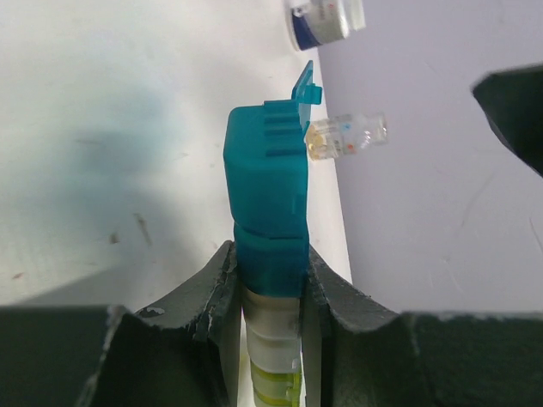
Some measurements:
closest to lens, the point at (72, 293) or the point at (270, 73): point at (72, 293)
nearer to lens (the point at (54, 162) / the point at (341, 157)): point at (54, 162)
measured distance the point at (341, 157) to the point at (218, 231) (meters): 0.474
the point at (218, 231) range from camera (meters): 0.198
